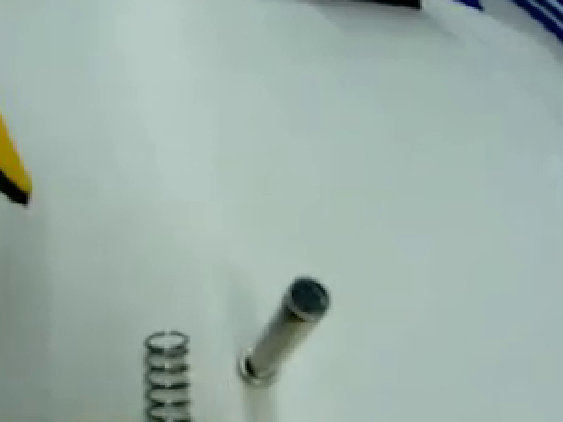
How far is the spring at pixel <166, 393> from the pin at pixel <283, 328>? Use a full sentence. The direct distance between the spring at pixel <166, 393> and the pin at pixel <283, 328> works out to 2 inches.
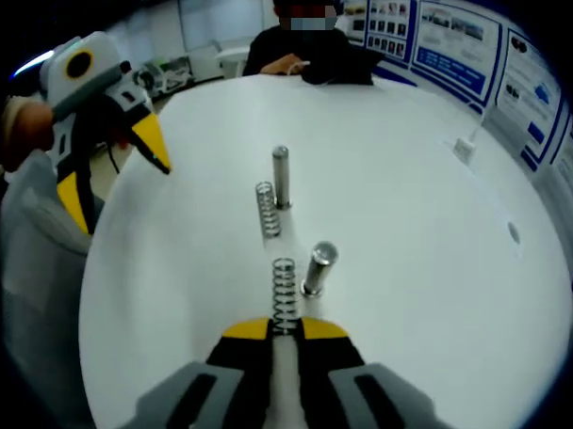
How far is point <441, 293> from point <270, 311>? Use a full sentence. The direct distance between point <441, 293> and point <270, 311> works out to 6 inches.
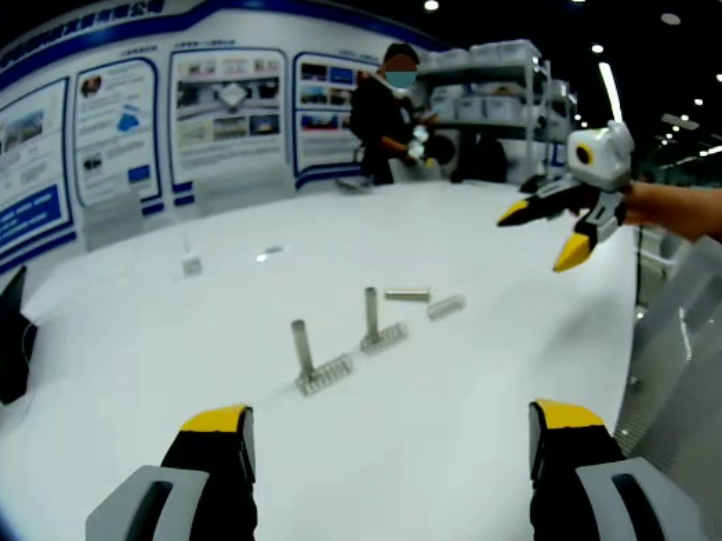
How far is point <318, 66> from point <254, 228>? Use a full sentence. The direct distance between point <318, 66> and point <254, 228> works out to 82 inches.
